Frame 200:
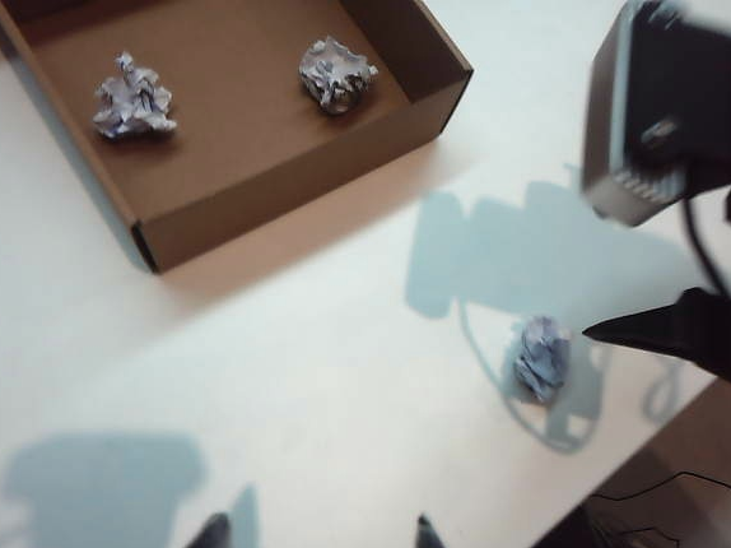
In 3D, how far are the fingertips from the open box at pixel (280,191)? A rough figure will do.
around 25cm
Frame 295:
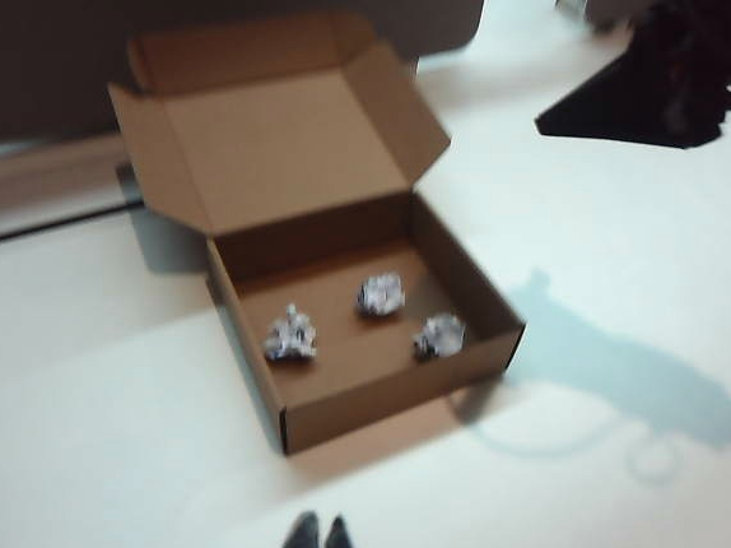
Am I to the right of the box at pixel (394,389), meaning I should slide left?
nope
